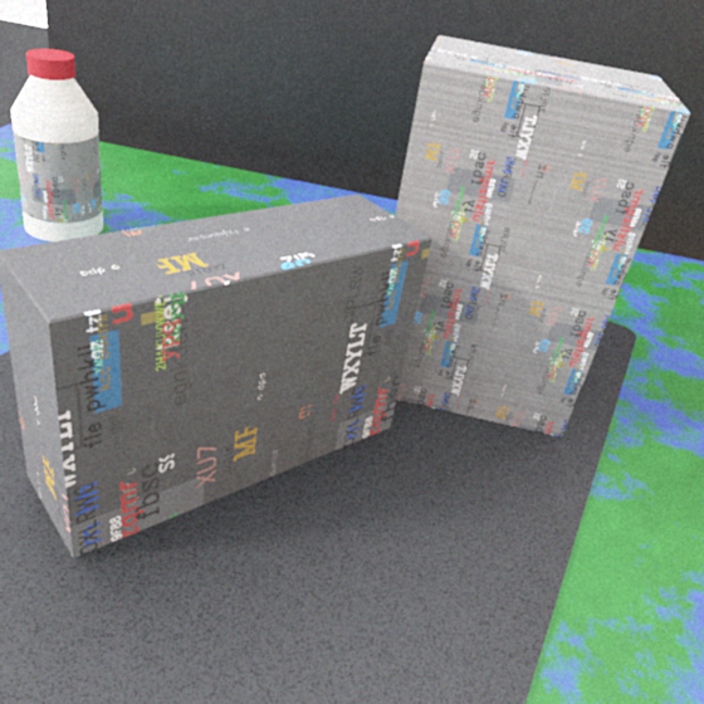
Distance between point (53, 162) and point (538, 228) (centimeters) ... 34.3
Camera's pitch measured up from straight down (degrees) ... 57
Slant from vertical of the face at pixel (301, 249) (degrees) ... 90
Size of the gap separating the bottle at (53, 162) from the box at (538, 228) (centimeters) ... 23.7
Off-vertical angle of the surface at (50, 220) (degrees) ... 1
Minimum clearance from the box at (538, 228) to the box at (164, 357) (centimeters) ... 0.7
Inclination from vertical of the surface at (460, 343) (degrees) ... 0
